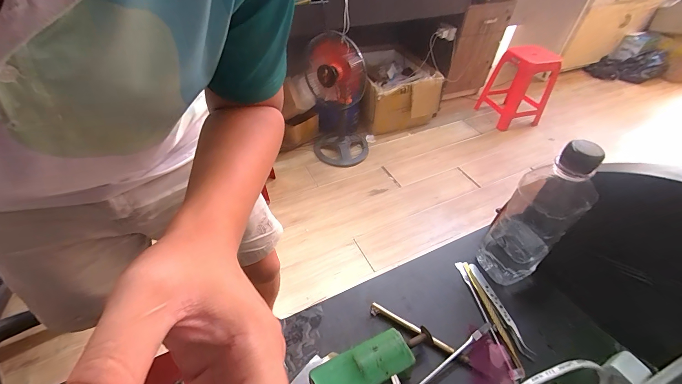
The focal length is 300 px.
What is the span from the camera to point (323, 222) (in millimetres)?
1449

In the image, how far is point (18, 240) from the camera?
401 millimetres

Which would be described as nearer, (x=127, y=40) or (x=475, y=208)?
(x=127, y=40)

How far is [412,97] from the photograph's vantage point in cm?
188.1

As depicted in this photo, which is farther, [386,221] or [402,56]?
[402,56]

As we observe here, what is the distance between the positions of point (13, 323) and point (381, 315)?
1.341 meters

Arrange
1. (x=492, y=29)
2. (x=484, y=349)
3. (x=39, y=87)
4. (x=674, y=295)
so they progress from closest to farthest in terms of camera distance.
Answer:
1. (x=39, y=87)
2. (x=674, y=295)
3. (x=484, y=349)
4. (x=492, y=29)

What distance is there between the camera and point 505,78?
227.4cm

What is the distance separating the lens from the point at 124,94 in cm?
22.8

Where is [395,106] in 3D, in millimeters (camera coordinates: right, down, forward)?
(342, -534, 1899)

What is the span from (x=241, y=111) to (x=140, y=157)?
0.114 meters

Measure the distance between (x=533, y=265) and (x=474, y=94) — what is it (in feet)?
7.378

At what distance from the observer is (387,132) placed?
192.6 cm

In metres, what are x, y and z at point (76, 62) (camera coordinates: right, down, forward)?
(-0.171, -0.084, 0.195)

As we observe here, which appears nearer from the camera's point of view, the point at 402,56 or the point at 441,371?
the point at 441,371

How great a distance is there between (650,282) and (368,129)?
5.635 feet

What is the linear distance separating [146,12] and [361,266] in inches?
47.88

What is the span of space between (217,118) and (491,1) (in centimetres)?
216.4

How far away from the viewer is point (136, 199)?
43.3cm

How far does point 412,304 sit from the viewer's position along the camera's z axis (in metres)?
0.361

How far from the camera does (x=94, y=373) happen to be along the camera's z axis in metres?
0.102

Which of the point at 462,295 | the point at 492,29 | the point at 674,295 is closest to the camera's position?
the point at 674,295

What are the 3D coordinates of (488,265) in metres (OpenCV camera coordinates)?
(0.192, 0.096, 0.394)
